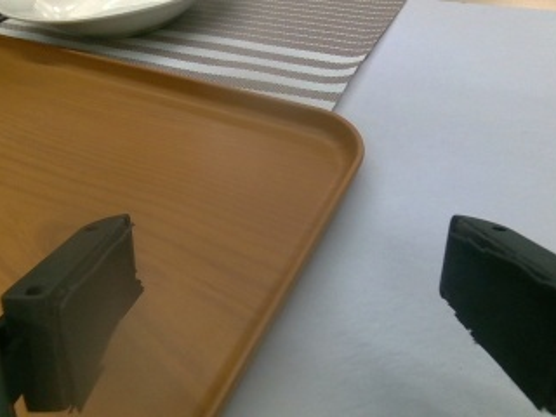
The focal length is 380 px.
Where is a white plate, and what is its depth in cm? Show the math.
Location: (89, 18)
Endpoints: (11, 18), (172, 18)
Apparent size = 172 - 11 = 161 px
Actual size ≈ 11.8 cm
Depth = focal length · actual size / apparent size = 380 · 11.8 / 161 = 27.9 cm
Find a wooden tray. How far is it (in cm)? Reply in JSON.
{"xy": [47, 138], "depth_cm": 21.8}
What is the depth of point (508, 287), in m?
0.07
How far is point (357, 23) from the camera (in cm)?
30.3
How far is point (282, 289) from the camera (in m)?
0.14
